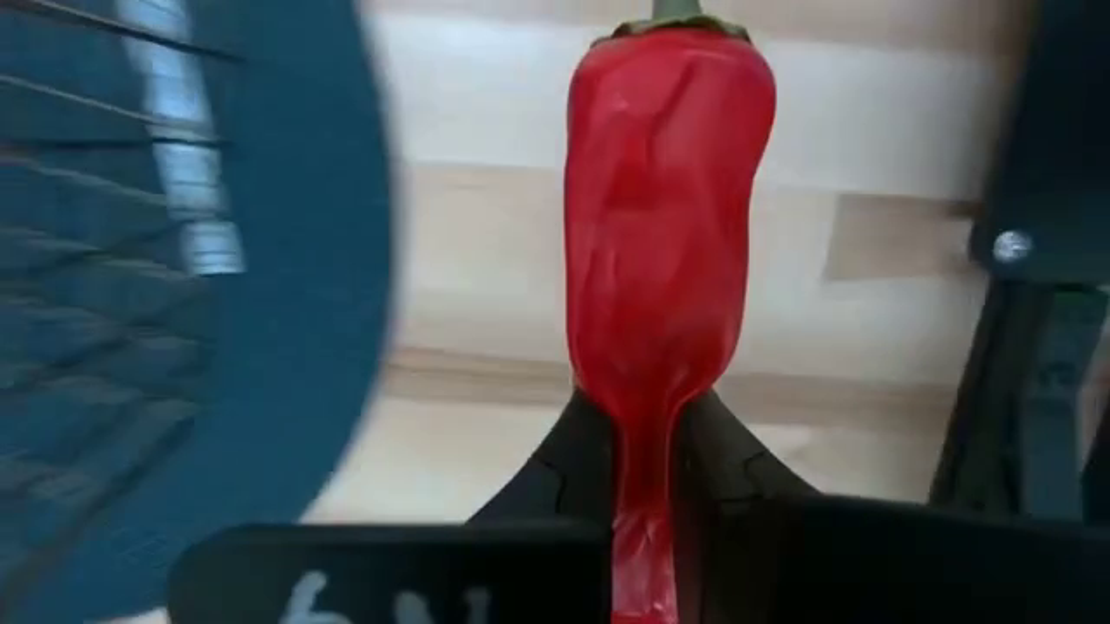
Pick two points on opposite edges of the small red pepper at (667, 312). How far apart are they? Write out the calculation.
True size ≈ 2.8 cm
Endpoints: (568, 298), (740, 323)
Apparent size = √((740 − 568)² + (323 − 298)²) = 174 px
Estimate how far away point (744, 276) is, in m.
0.091
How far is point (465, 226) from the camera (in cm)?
20.0
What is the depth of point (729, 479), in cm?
6.8
